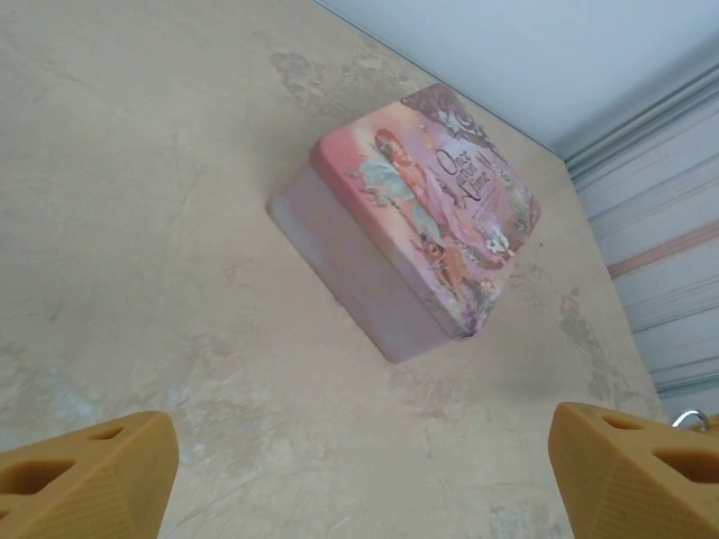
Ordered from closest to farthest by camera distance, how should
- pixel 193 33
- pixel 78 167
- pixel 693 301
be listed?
pixel 78 167 < pixel 193 33 < pixel 693 301

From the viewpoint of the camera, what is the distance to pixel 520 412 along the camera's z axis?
0.44 meters

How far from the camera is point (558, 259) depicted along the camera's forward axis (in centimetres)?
66.3

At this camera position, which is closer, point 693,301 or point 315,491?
point 315,491

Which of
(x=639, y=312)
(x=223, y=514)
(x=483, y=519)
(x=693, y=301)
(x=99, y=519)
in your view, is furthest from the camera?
(x=639, y=312)

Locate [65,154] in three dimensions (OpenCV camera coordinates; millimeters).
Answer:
(-182, -71, 273)

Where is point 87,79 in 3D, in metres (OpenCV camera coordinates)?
(-0.188, -0.132, 0.304)

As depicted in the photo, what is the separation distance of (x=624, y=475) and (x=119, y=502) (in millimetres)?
83

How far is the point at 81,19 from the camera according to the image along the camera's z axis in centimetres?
32.2

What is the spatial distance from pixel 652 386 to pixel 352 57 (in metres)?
0.66

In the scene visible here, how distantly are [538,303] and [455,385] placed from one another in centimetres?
22.6

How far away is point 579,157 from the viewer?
2.992 feet

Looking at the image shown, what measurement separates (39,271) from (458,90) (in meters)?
0.66

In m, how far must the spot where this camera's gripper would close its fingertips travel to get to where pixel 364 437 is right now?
0.24

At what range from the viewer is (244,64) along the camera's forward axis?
41.2cm

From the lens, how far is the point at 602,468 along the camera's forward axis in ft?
0.24

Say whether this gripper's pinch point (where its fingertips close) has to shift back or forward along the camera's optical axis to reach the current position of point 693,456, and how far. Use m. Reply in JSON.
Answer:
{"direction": "back", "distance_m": 0.024}

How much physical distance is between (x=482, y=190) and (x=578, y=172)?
63.2cm

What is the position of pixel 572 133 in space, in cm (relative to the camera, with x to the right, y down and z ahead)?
(47.2, -29.0, 94.2)

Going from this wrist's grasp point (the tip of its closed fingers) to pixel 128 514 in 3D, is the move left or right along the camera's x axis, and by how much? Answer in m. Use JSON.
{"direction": "left", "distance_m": 0.041}

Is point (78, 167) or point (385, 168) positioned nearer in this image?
point (78, 167)

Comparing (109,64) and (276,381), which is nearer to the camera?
(276,381)

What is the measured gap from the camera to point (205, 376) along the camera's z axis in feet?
0.88

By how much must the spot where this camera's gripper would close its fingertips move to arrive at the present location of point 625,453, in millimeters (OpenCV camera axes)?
(42, -5, -25)

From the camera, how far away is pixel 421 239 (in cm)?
31.6

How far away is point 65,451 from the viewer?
0.07m

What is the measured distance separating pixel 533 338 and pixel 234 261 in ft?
1.23
